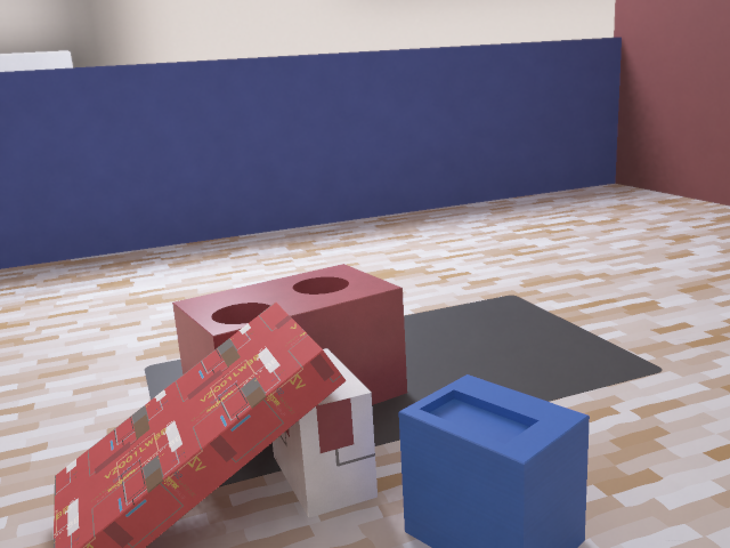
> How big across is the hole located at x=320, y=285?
About 4.0 centimeters
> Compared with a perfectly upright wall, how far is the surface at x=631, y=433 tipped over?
About 90 deg
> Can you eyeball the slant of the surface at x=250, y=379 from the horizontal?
About 30 deg
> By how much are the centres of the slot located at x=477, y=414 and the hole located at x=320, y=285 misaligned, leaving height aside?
About 19.4 centimeters
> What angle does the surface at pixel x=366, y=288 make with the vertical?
About 90 deg
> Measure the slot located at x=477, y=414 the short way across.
About 2.6 centimeters
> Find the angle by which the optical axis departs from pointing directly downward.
About 73 deg
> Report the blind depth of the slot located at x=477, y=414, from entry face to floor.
About 0.5 centimeters
